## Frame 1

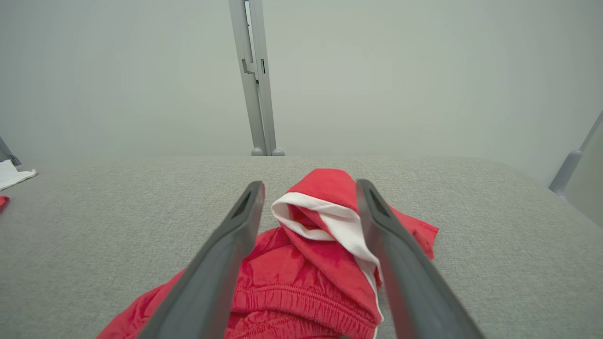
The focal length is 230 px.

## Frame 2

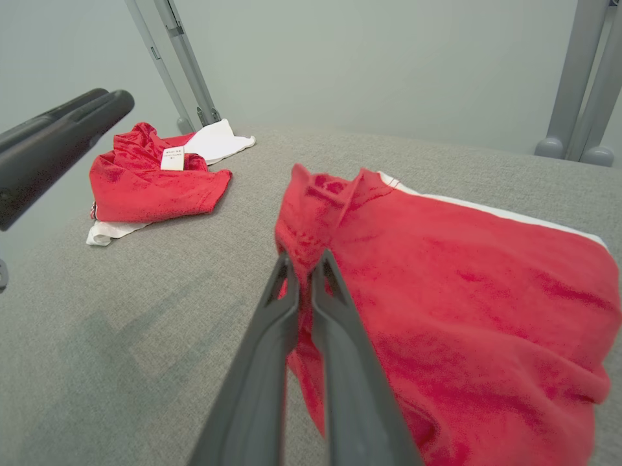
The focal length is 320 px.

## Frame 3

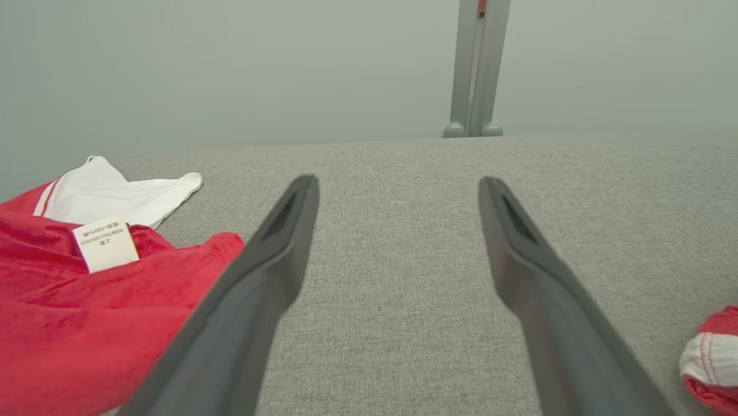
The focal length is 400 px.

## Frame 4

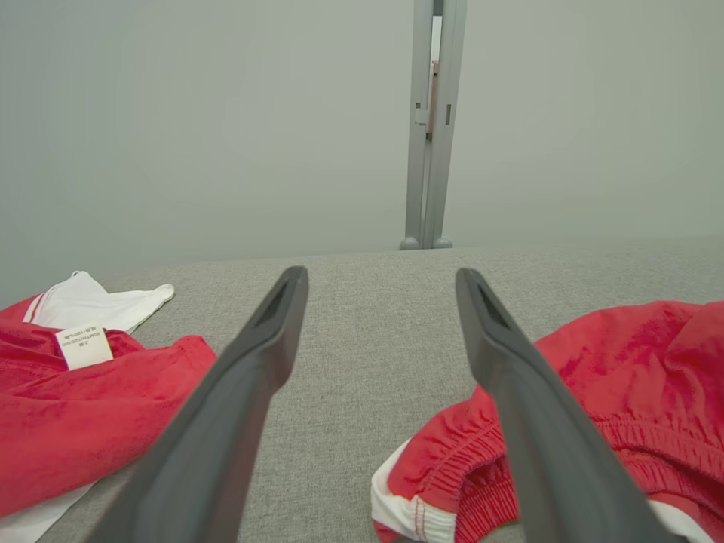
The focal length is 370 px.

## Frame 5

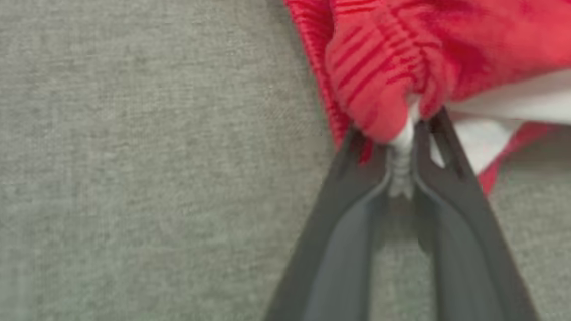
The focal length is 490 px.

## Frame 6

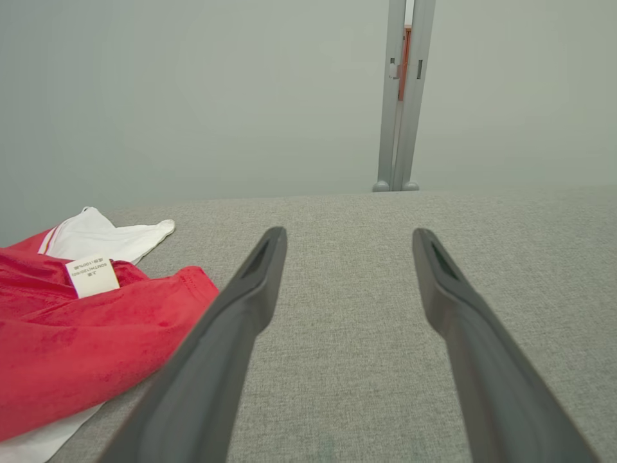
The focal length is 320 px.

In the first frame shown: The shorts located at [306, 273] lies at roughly 17 cm from the camera.
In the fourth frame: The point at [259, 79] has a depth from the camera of 59 cm.
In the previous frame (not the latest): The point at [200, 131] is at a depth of 13 cm.
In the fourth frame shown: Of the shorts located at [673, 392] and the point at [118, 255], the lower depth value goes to the shorts located at [673, 392].
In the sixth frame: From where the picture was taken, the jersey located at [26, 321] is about 20 cm away.
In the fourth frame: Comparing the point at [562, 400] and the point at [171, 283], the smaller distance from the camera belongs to the point at [562, 400].
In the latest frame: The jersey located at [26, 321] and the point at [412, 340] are 24 cm apart.
